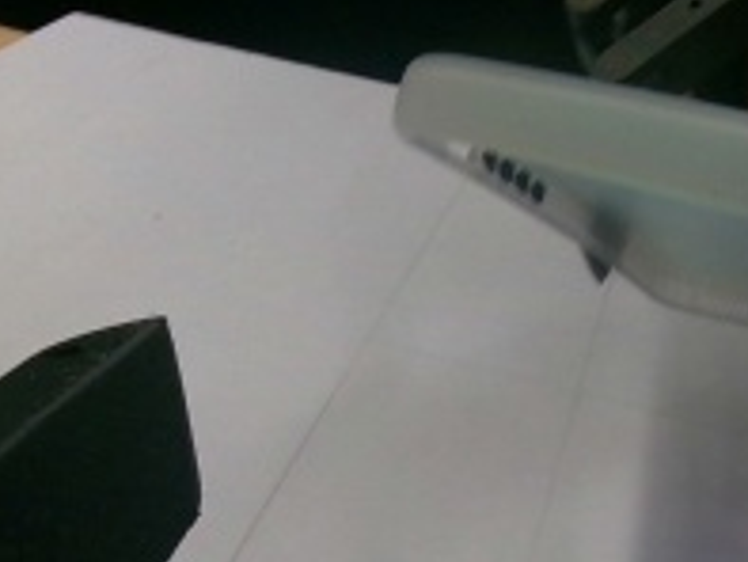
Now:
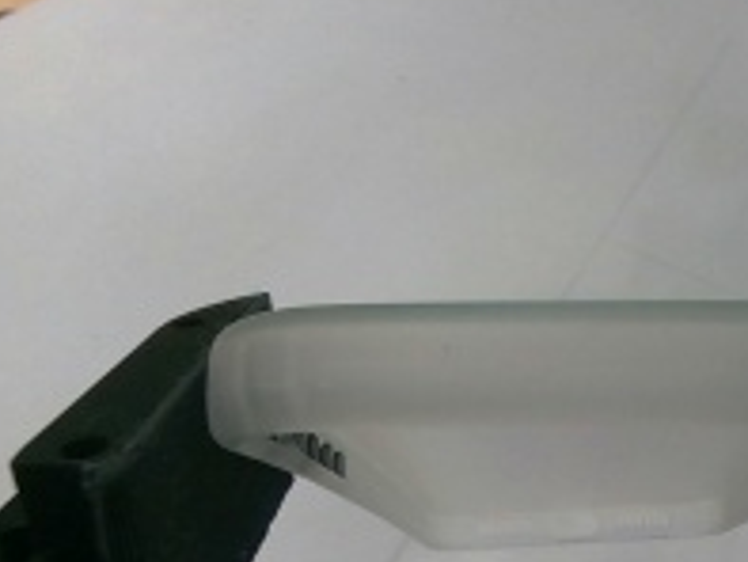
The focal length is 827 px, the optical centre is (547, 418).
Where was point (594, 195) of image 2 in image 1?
[357, 304]
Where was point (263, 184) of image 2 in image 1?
[3, 333]
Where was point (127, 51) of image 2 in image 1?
out of view
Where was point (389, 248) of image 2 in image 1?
hidden
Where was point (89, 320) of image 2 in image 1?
out of view
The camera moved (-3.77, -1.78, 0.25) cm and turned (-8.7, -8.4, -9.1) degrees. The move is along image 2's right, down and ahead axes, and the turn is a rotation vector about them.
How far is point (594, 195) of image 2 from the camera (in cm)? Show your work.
In image 1: (357, 304)
Lens distortion: small
Without the rotation = (357, 304) rotated by (8.7, 8.4, 9.1) degrees = (507, 157)
Shift in x = 507 − 594 = -87 px
Pixels from centre = 507 − 547 = -40 px
Depth = (focal length × move right − pixels from centre × move ahead) ÷ shift = (827 × (-3.77) − (-40) × 0.25) ÷ (-87) = (-3117.79 − (-10)) ÷ (-87) = -3107.79 ÷ (-87) = 35.7 cm
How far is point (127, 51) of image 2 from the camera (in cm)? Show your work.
In image 1: out of view, so can't triangulate
Depth ≈ 37.6 cm
